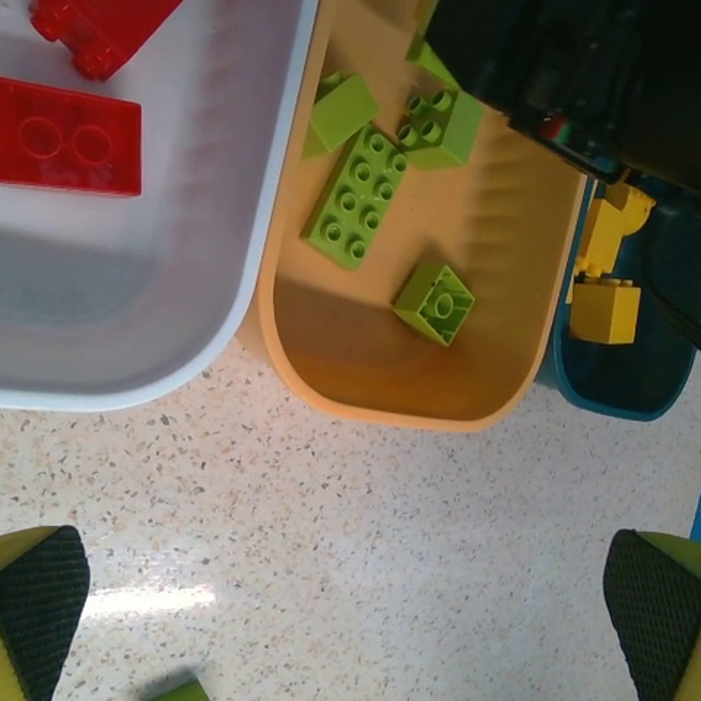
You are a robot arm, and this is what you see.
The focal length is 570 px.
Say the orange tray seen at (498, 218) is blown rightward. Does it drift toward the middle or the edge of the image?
The edge.
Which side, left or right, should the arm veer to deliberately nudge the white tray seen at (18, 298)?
Left.
